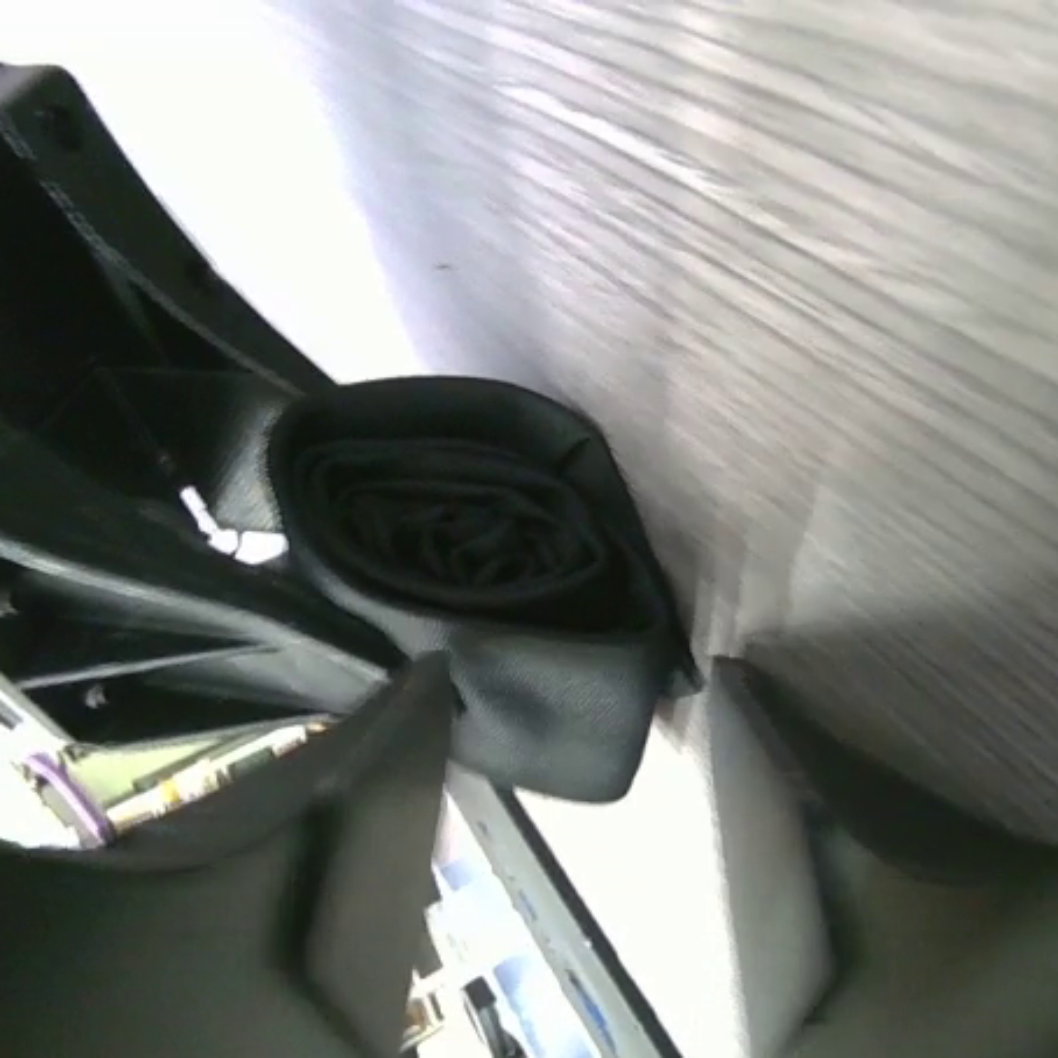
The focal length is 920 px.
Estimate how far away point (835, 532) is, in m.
0.111
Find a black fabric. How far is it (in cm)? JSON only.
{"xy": [457, 511], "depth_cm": 16.8}
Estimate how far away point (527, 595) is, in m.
0.147
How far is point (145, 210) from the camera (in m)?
0.166
